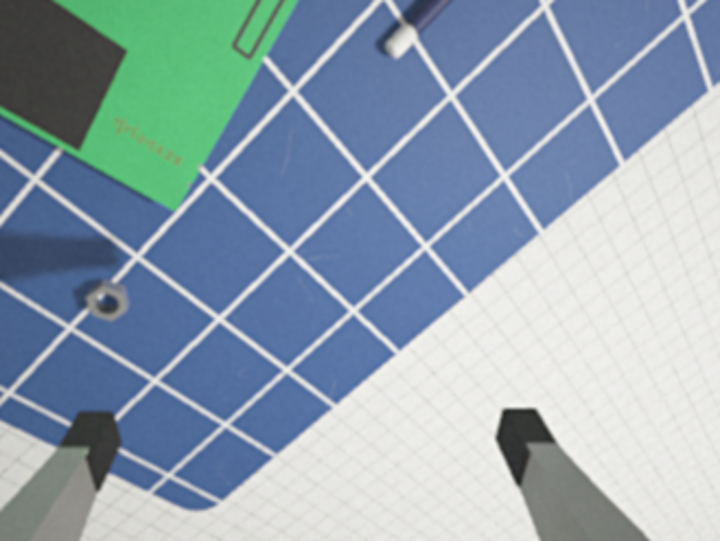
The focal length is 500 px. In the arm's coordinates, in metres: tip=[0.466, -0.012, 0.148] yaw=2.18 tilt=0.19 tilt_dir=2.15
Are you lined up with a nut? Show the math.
Nut: at (101, 307)
Going straight down, the gripper lands at: (258, 248)
Gap right in the picture ~ -0.076 m
Gap up in the picture ~ -0.023 m
Picture right, in the arm's axes = (cos(yaw), sin(yaw)) = (cos(2.18), sin(2.18)) = (-0.572, 0.820)
Picture up, in the arm's axes = (-sin(yaw), cos(yaw)) = (-0.820, -0.572)
Move = gap right * picture right + gap up * picture up = -0.076 * (-0.572, 0.820) + (-0.023) * (-0.820, -0.572) = (0.062, -0.049) m
Target = tip + move = (0.466, -0.012) + (0.062, -0.049) = (0.528, -0.061) m
Distance to move = sqrt(0.062**2 + (-0.049)**2) = 0.079 m
Lined up (within 0.02 m)? 0.079 >= 0.02, so no
